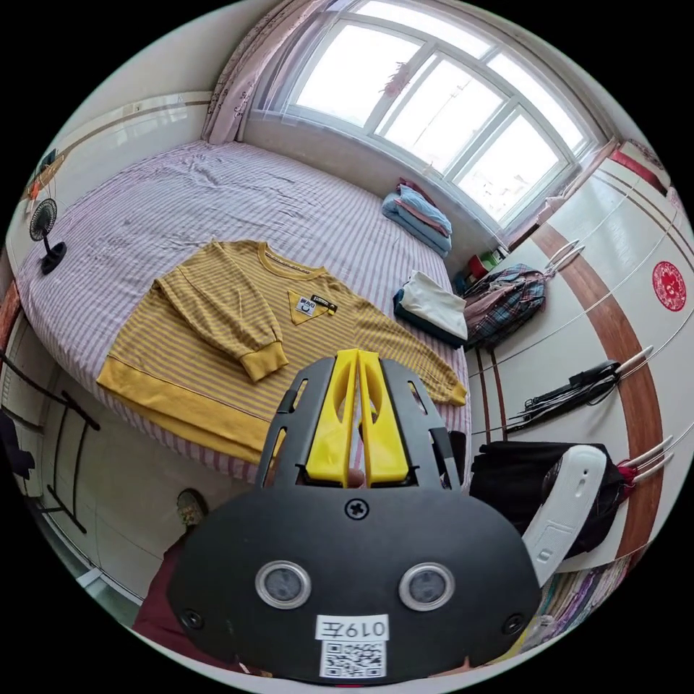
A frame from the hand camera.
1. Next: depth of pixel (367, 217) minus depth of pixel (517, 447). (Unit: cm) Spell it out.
Thirty-nine centimetres.
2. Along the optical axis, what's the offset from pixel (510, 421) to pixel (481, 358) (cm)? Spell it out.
Forty-seven centimetres.
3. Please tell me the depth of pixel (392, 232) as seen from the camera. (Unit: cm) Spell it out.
One hundred twenty-six centimetres.
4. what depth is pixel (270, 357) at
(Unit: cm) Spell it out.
Fifty-two centimetres.
